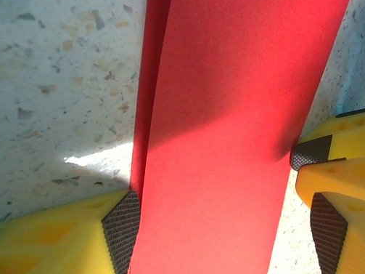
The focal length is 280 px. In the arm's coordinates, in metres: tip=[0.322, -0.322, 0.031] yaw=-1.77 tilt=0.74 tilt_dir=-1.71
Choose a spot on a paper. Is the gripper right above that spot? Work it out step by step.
Paper: pixel (235, 93)
Going straight down, the gripper lands at: (189, 175)
Gap right in the picture ≈ 0.023 m
Gap up in the picture ≈ 0.027 m
Picture right, in the arm's axes = (cos(yaw), sin(yaw)) = (cos(-1.77), sin(-1.77)) = (-0.198, -0.980)
Picture up, in the arm's axes = (-sin(yaw), cos(yaw)) = (0.980, -0.198)
Move = gap right · picture right + gap up · picture up = 0.023 · (-0.198, -0.980) + 0.027 · (0.980, -0.198) = (0.022, -0.028) m
New position = tip + move = (0.322, -0.322) + (0.022, -0.028) = (0.344, -0.350) m
Length of the move = √(0.022² + (-0.028)²) = 0.036 m
Lined up (within 0.02 m)? 0.036 ≥ 0.02, so no
